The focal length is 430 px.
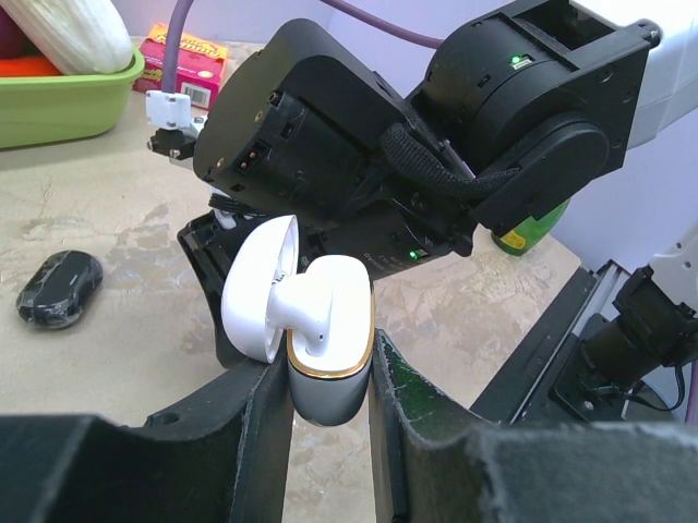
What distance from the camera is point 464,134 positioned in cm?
17.4

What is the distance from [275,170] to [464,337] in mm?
353

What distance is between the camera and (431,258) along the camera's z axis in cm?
19.7

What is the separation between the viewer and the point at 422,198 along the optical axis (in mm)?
184

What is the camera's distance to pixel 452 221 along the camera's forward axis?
0.19 metres

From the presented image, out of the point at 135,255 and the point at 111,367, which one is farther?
the point at 135,255

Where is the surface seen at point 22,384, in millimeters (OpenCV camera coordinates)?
(-210, 75, 264)

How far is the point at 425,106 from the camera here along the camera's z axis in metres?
0.20

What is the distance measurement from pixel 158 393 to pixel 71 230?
171mm

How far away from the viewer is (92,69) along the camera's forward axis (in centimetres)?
38.4

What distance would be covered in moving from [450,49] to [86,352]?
29.6cm

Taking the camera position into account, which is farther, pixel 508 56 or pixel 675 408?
pixel 675 408

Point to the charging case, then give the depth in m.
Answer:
(325, 376), 0.102 m

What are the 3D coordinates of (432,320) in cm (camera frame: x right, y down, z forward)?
(8.1, 5.9, 45.1)

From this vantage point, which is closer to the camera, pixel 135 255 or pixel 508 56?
pixel 508 56

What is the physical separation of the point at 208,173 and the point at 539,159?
12.0 centimetres

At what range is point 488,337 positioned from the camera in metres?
0.47

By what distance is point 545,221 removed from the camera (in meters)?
0.57
